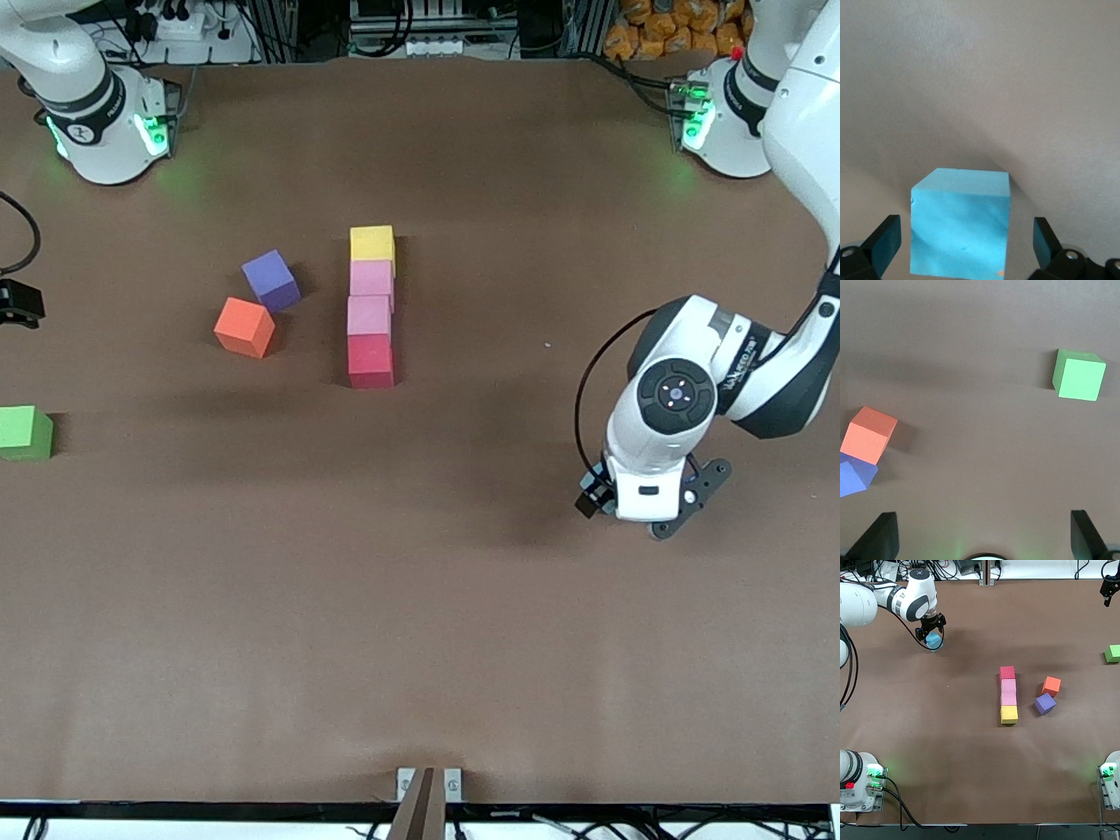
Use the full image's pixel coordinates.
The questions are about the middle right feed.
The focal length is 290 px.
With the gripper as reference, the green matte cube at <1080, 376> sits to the right.
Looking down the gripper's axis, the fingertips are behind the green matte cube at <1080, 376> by 28.1 cm.
